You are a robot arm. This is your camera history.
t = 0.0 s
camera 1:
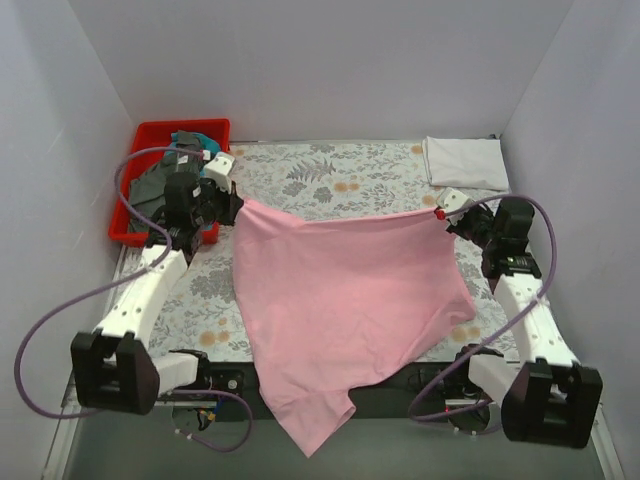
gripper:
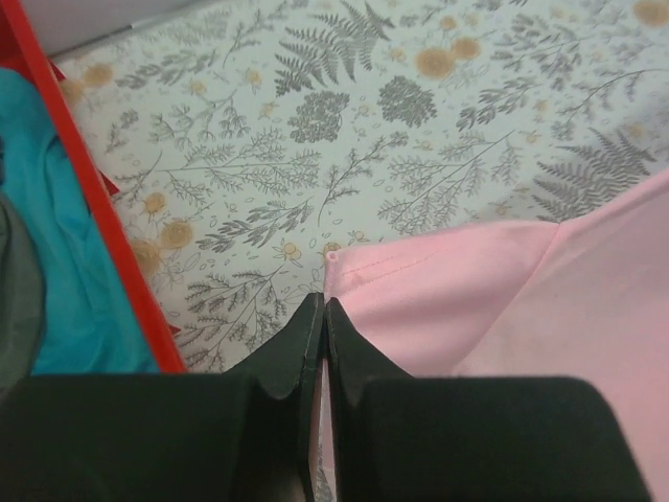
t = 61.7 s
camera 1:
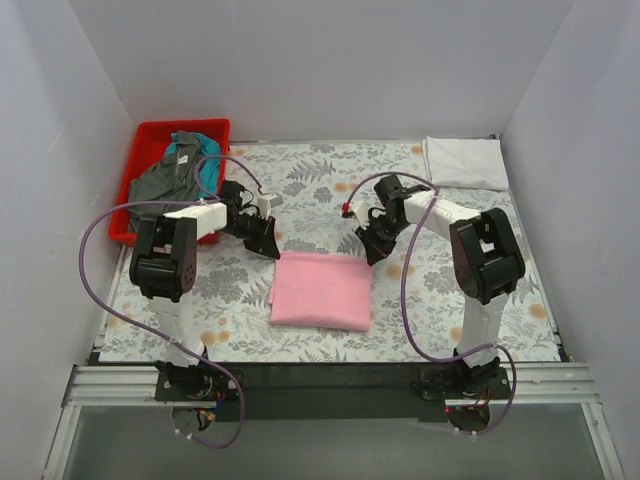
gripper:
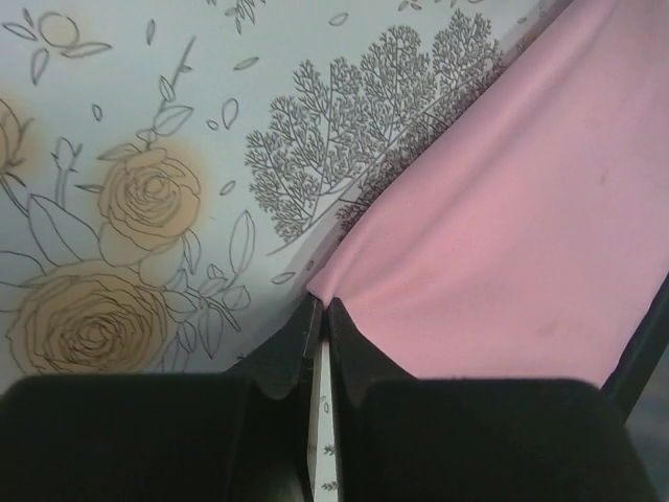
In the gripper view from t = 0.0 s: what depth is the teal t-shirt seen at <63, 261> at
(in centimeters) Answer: The camera is 32 cm from the teal t-shirt seen at <63, 261>.
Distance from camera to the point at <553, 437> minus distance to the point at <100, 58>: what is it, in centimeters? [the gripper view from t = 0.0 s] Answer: -40 cm, approximately.
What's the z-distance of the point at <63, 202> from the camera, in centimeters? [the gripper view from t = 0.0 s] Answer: I'd say 31 cm.
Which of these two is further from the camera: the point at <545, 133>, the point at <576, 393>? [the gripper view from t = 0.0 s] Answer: The point at <545, 133>, it's more distant.
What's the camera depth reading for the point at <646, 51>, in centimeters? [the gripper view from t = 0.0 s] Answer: Estimated at 44 cm.
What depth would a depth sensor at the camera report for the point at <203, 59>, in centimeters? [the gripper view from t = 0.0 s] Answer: It's roughly 43 cm from the lens.
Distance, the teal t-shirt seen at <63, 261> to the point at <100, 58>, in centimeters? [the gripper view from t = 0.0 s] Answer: My estimate is 24 cm.
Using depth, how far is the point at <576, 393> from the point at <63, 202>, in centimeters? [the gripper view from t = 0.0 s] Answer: Somewhere around 36 cm.
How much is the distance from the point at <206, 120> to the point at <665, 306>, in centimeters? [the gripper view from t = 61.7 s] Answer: approx 46 cm
